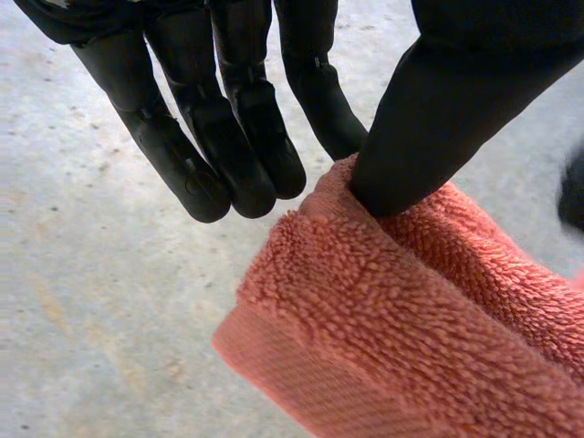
Less than 100 centimeters between the lens and the point at (76, 116)? Yes or no?
=> yes
Could you estimate how far the point at (43, 346) is from the camera? Roughly is fine.
=> 53 centimeters
Of the two, the point at (477, 186) and the point at (206, 370), which is closest to the camera?
=> the point at (206, 370)
